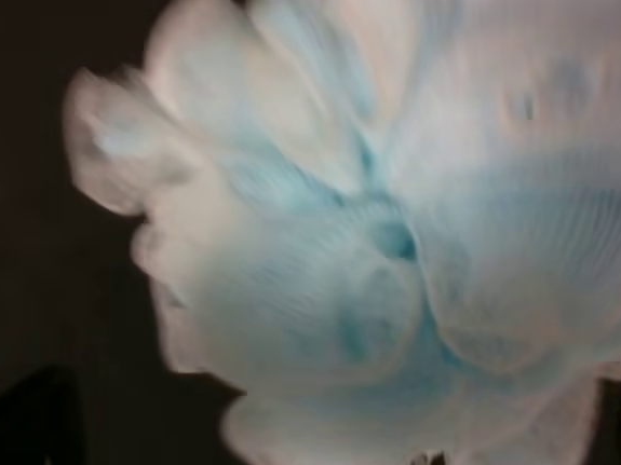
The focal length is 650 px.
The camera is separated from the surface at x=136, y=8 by 20.2 cm.
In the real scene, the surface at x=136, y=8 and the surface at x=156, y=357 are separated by 12.0 cm, point to point.
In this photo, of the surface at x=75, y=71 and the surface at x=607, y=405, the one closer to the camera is the surface at x=75, y=71.
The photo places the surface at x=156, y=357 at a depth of 24.0 cm.
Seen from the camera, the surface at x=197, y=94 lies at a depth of 21.3 cm.
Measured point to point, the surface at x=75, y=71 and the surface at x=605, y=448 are 23.8 cm apart.
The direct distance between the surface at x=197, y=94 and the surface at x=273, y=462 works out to 14.1 cm.
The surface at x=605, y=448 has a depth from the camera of 25.9 cm.
